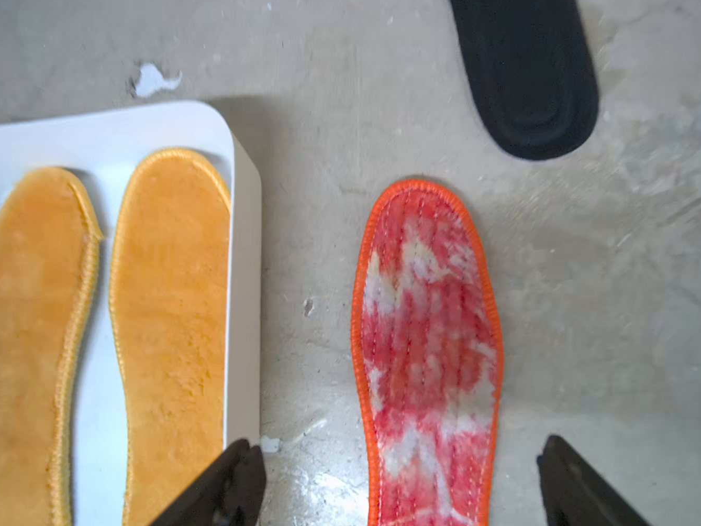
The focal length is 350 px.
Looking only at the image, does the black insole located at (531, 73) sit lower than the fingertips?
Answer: No.
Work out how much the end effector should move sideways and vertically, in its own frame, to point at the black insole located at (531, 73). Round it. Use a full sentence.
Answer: Aligning the claw with the black insole located at (531, 73) in gripper coordinates takes 7 centimetres to the right and 9 centimetres up.
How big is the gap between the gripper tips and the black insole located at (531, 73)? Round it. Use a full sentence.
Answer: The distance from the fingertips to the black insole located at (531, 73) is 18 centimetres.
